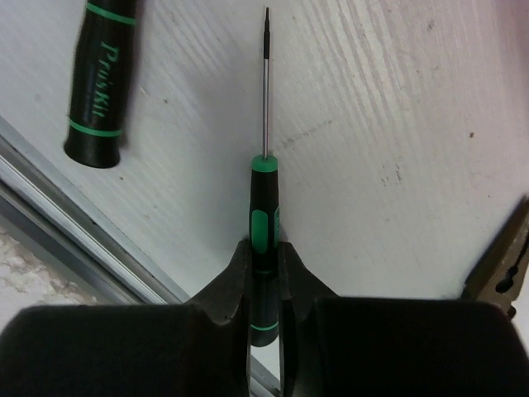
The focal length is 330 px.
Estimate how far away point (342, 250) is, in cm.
15.2
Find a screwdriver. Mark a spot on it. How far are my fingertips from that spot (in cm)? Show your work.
Where the fingertips would meet: at (264, 252), depth ≈ 14.9 cm
Screwdriver: at (263, 192), depth ≈ 12.4 cm
Ahead = object depth − fingertip depth = 12.4 − 14.9 = -2.5 cm
Right of the fingertips ≈ 0.0 cm
Down from the fingertips ≈ -2.7 cm
Total distance = √(ahead² + right² + down²) = √((-2.5)² + 0.0² + (-2.7)²) = 3.7 cm
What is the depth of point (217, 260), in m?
0.154
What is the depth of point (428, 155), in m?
0.128
